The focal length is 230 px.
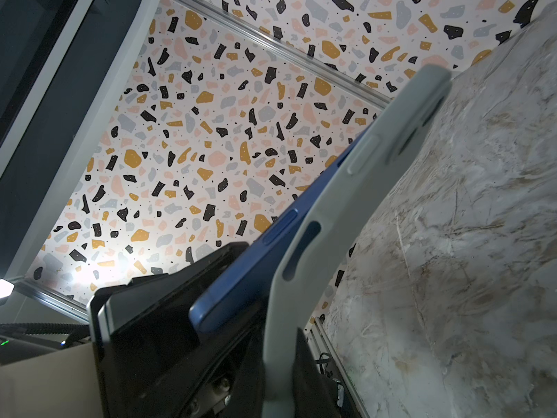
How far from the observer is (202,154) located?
82.5 cm

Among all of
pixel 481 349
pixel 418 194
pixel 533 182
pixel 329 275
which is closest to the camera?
pixel 329 275

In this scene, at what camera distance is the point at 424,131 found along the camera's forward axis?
10.4cm

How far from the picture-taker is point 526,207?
0.291 metres

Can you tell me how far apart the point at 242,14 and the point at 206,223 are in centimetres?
67.2

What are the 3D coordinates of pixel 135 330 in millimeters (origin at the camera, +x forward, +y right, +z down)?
(126, -77, 61)

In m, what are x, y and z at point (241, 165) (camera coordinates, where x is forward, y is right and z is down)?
(0.825, -0.131, -0.143)

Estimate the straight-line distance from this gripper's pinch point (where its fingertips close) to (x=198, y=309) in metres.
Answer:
0.038

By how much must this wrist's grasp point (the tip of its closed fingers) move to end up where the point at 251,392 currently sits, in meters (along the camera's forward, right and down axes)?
(-0.031, -0.006, -0.004)

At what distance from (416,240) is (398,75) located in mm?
503

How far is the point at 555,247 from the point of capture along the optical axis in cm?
24.7

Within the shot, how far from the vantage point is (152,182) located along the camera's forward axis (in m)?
0.817

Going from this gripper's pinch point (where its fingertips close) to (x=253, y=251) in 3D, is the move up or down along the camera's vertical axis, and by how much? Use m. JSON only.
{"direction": "up", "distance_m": 0.032}

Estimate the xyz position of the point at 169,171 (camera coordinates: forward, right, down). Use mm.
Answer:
(820, -383, -122)

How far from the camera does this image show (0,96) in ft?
4.988

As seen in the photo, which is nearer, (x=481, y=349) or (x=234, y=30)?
(x=481, y=349)

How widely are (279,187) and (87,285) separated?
706 mm

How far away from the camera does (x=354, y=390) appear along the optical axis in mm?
456

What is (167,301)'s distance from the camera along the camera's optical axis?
0.399 feet

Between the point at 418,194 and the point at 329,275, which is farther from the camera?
the point at 418,194

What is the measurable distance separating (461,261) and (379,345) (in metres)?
0.206

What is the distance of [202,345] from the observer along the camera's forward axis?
4.19 inches

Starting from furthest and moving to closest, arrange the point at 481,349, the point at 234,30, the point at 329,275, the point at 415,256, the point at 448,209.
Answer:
the point at 234,30, the point at 415,256, the point at 448,209, the point at 481,349, the point at 329,275

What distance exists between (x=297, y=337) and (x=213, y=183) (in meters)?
0.780

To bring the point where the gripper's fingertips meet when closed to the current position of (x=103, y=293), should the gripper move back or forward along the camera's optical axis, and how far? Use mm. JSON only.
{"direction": "forward", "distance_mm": 51}

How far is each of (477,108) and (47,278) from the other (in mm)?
1265
